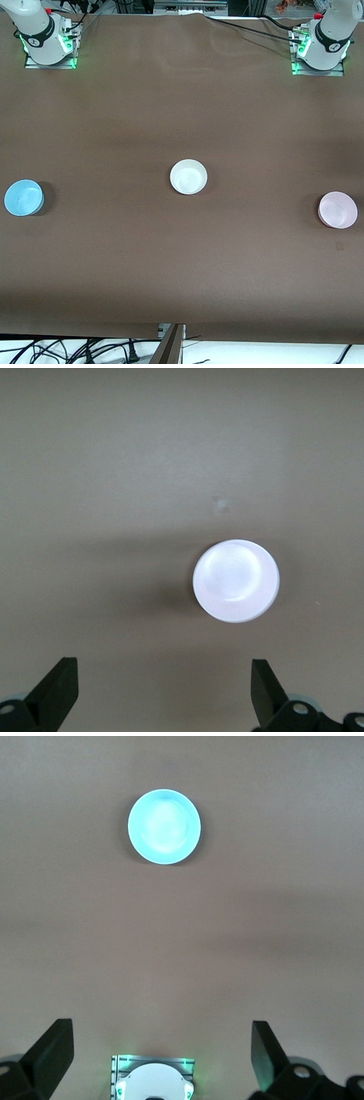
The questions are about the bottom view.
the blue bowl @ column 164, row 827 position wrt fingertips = 2.3 cm left; 17.3 cm up; 39.5 cm forward
